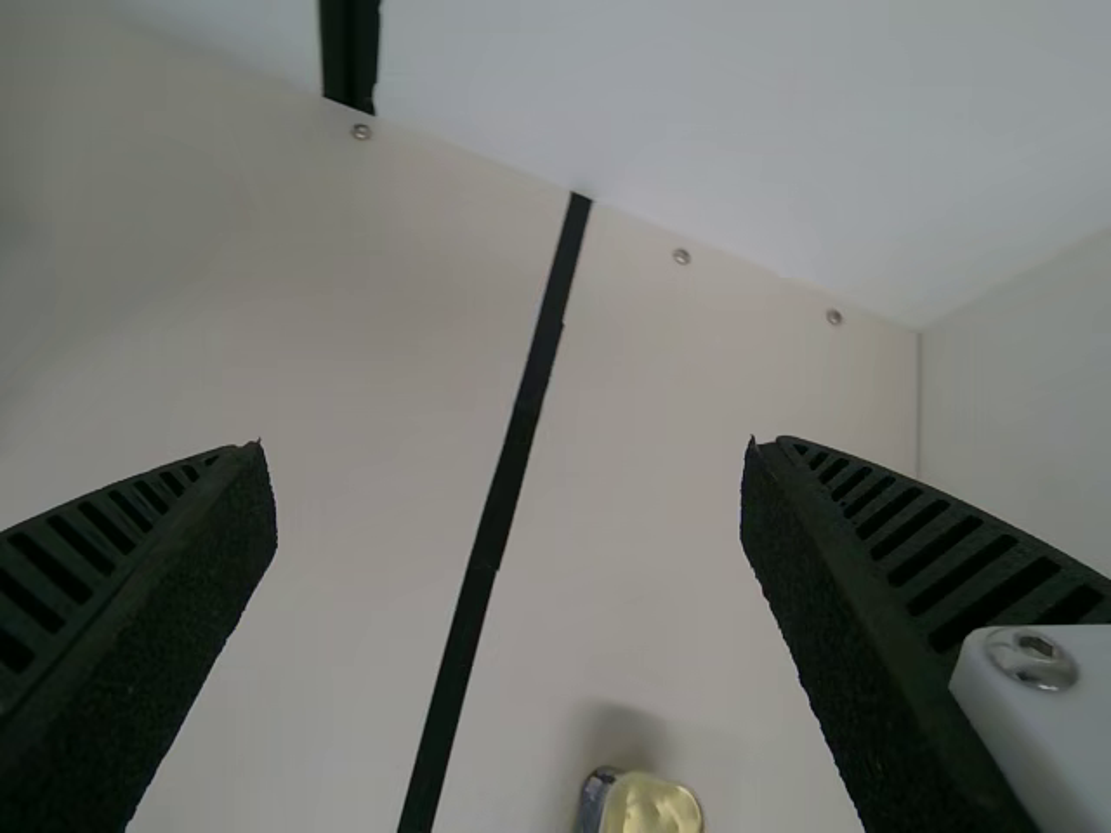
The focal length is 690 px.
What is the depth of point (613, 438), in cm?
46.6
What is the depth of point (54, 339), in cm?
38.7
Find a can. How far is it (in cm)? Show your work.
Position in the image: (618, 802)
Edge pixels: (580, 800), (695, 800)
Size in the image = 695 - 580 = 115 px
Physical size ~ 6.2 cm
Distance = focal length * physical size / size in the image = 690 * 6.2 / 115 = 37.2 cm
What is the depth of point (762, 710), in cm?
43.3
